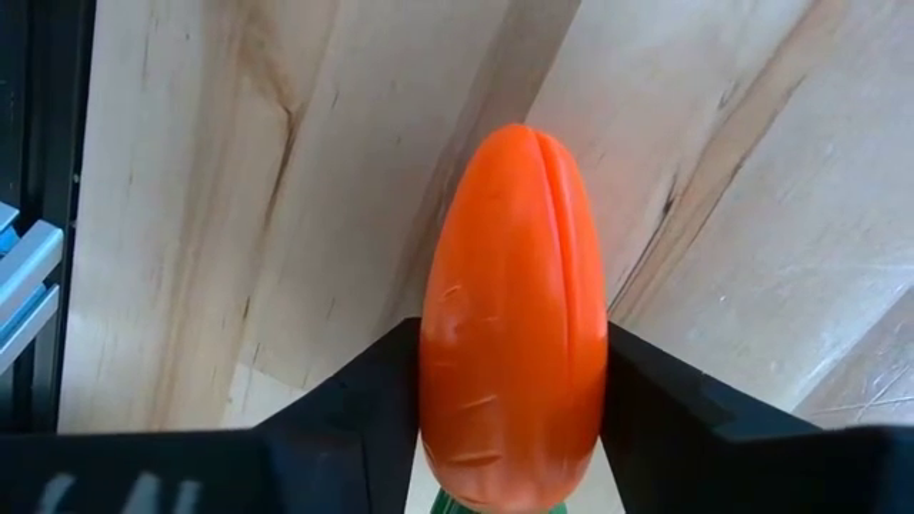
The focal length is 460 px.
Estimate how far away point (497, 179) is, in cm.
8.2
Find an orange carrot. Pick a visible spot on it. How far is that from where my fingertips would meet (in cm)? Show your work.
Where the fingertips would meet: pixel (508, 337), depth ≈ 10.9 cm
Orange carrot: pixel (510, 317), depth ≈ 7.9 cm
Forward = object depth − fingertip depth = 7.9 − 10.9 = -3.0 cm
Right of the fingertips ≈ -0.2 cm
Down from the fingertips ≈ -0.8 cm
Straight-line distance = √(forward² + right² + down²) = √((-3.0)² + (-0.2)² + (-0.8)²) = 3.1 cm
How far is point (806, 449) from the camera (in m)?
0.04
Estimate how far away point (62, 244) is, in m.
0.12
